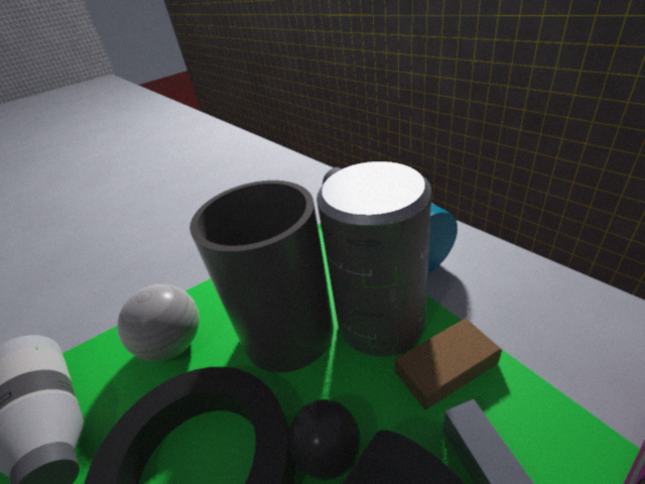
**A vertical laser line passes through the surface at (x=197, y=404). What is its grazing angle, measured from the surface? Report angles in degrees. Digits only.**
0

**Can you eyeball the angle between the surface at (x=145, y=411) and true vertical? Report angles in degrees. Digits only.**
90

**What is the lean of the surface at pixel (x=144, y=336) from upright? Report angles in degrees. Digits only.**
29

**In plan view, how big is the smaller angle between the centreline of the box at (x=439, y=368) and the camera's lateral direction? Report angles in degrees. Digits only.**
28

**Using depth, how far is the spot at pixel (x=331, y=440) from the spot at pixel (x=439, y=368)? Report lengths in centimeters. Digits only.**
8.5

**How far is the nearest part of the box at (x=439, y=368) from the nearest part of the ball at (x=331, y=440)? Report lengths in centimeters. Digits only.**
4.4

